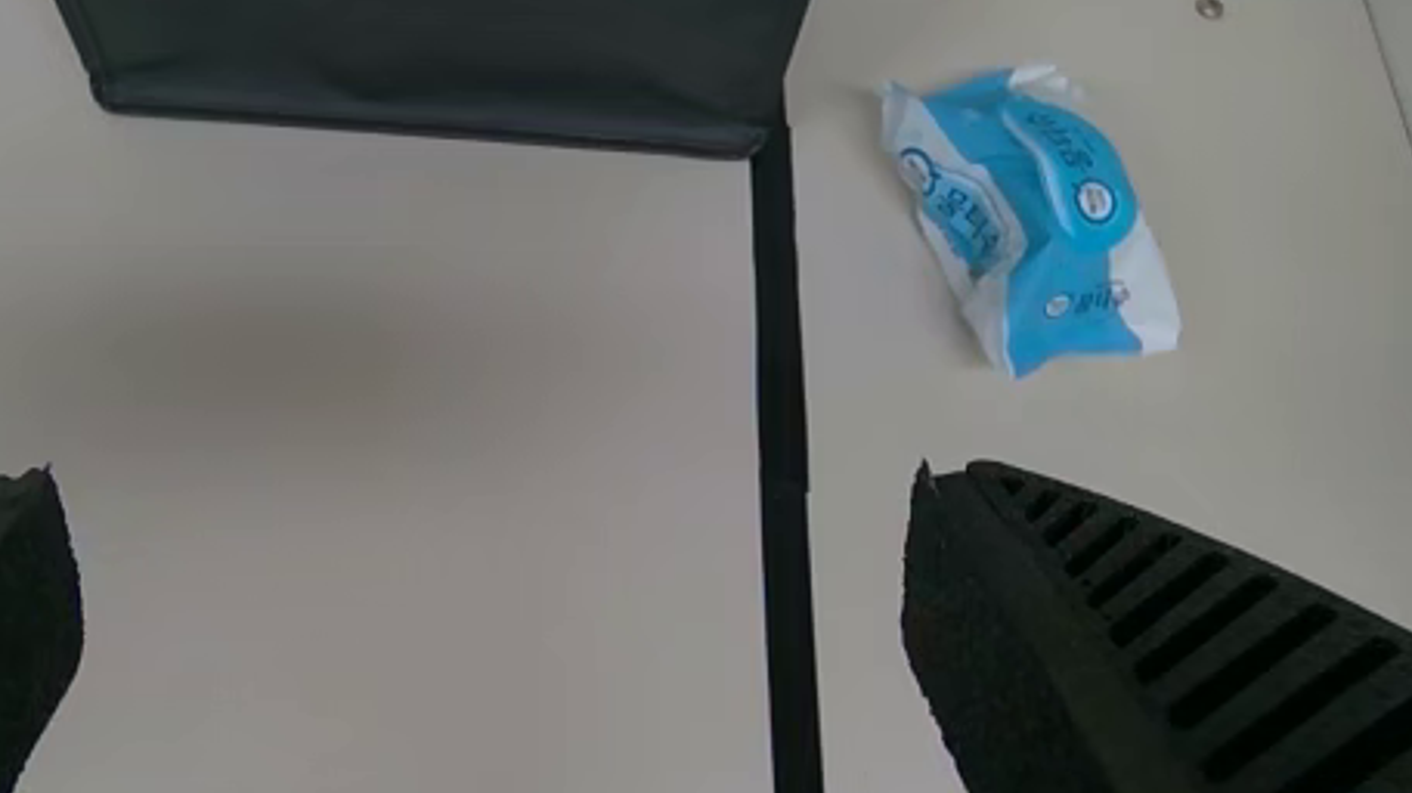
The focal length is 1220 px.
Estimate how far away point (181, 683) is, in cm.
42.1
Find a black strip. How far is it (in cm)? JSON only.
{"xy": [778, 308], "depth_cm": 50.6}
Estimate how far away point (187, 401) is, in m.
0.467
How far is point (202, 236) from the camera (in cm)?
49.9
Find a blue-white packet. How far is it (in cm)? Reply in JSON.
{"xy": [1032, 224], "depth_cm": 46.4}
